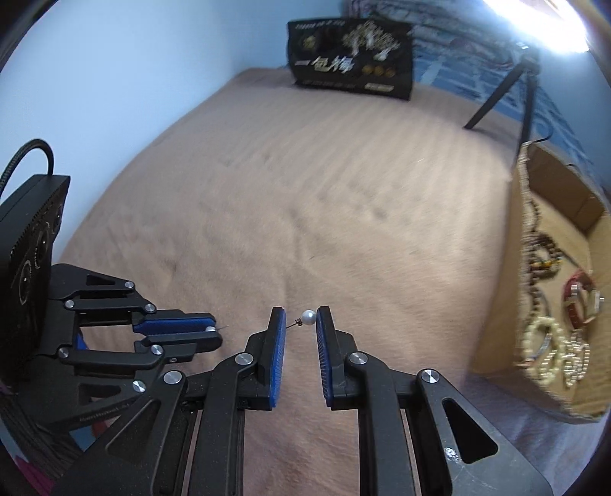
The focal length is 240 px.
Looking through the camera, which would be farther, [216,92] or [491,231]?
[216,92]

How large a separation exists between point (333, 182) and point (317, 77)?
11.18 inches

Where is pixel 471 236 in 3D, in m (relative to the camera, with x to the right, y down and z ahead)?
(0.158, -0.015, 0.175)

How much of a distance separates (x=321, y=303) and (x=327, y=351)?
0.296ft

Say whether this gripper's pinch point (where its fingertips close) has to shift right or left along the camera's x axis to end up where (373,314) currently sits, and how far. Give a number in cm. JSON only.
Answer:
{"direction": "right", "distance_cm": 5.2}

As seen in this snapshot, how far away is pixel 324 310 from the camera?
0.115 m

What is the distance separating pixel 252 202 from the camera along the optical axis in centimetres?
24.3

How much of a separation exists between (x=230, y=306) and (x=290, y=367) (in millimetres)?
72

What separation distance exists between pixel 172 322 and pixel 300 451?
0.126 meters

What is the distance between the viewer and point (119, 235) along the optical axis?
0.275m

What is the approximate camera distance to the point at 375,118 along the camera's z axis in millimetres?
294

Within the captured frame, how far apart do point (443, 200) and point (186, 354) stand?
0.834 feet

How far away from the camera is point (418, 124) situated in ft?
0.900

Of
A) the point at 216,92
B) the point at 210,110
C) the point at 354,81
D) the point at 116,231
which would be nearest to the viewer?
the point at 116,231

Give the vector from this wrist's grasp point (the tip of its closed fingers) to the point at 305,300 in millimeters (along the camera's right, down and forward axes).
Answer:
(2, 0, 49)

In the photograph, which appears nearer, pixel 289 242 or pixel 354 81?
pixel 289 242

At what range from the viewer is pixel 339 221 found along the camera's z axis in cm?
20.9

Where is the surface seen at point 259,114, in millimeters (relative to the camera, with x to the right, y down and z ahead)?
(-73, -245, 357)

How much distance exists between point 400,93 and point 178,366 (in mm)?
491

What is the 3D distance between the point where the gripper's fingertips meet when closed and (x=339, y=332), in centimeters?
3.6

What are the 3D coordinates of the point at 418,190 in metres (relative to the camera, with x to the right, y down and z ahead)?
(0.120, -0.064, 0.212)

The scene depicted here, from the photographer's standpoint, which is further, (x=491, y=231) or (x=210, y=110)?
(x=210, y=110)

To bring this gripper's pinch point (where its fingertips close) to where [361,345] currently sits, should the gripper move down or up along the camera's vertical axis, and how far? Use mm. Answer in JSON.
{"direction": "down", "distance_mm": 28}

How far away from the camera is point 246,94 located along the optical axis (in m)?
0.427

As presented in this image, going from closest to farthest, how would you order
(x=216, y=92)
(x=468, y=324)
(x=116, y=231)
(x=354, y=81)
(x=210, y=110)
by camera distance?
(x=468, y=324)
(x=116, y=231)
(x=354, y=81)
(x=210, y=110)
(x=216, y=92)

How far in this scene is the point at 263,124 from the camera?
0.331 meters

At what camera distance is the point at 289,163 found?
0.265 meters
